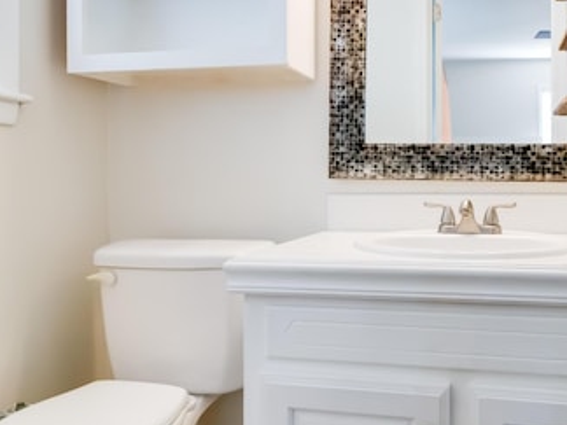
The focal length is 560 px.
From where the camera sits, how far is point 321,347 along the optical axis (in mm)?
1015

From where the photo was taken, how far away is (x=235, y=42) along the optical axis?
5.24ft

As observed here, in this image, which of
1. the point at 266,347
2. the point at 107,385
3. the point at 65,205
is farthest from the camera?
the point at 65,205

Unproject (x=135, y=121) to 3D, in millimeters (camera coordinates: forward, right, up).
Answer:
(1783, -426, 274)

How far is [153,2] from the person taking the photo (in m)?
1.72

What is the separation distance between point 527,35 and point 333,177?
0.64 metres

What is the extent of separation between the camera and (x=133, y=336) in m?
1.49

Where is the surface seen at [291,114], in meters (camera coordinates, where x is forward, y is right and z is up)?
(1.60, 0.03, 0.28)

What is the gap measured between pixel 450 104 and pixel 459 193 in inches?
9.3

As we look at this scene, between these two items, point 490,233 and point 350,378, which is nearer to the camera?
point 350,378

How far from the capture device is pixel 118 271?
1.50 meters

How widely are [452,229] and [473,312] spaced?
39 centimetres

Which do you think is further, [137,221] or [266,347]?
[137,221]

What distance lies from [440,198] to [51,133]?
1.04 m

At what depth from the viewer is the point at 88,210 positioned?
1.75m

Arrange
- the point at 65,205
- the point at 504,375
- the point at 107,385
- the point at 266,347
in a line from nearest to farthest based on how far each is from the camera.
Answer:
the point at 504,375 < the point at 266,347 < the point at 107,385 < the point at 65,205

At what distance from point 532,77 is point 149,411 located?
3.85 feet

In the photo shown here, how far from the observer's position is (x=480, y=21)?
1.36 m

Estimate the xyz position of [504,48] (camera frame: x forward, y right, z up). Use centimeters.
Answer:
(136, 57, 43)

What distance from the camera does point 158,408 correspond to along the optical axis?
4.01ft

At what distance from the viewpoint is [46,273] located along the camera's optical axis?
1620 mm

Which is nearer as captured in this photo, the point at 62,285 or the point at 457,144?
the point at 457,144

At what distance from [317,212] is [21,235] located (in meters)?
0.74
